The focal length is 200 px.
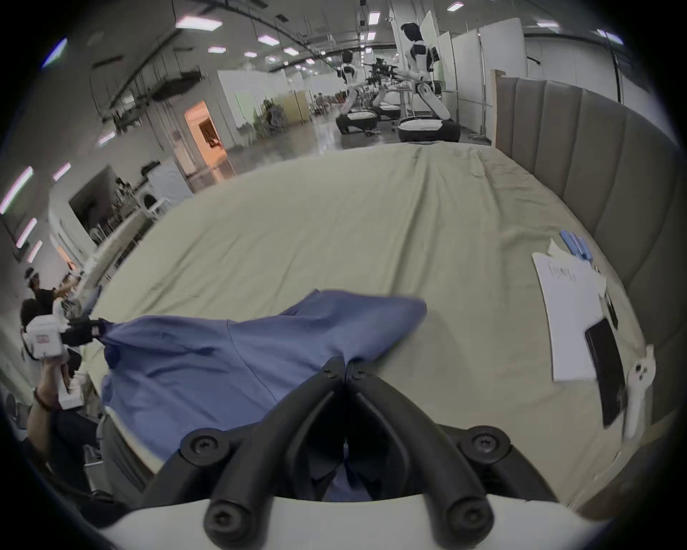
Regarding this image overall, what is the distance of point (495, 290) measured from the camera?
0.234 metres

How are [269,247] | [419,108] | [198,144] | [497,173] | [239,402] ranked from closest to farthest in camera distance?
1. [239,402]
2. [269,247]
3. [497,173]
4. [419,108]
5. [198,144]

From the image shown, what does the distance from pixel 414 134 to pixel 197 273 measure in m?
2.299

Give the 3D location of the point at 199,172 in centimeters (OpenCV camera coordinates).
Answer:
(-496.7, -356.7, 532.2)

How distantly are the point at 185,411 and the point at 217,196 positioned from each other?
900mm

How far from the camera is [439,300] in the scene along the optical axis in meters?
0.247

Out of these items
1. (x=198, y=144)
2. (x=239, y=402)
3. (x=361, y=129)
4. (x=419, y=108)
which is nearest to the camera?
(x=239, y=402)

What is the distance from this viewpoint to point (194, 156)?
5.396 m

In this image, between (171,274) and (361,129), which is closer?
(171,274)

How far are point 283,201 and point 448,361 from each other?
0.540 metres

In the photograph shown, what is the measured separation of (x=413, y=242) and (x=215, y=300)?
1.212 ft

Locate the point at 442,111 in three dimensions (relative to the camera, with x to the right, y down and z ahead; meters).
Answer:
(1.081, -1.788, 1.573)

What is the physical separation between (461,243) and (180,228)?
0.959 meters

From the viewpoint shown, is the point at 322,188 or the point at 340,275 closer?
the point at 340,275

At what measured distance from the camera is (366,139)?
104.59 inches

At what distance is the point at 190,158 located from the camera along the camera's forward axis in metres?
5.342

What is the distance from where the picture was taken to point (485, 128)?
1.945m

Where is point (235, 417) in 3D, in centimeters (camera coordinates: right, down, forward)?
(-12.1, 16.0, 17.2)

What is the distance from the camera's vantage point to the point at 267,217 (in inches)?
19.32

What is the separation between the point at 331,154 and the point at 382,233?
24.77 inches

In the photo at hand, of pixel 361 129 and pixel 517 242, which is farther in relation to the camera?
pixel 361 129

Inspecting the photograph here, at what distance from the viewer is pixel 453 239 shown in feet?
1.022

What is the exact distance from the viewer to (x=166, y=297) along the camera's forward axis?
37.3 cm
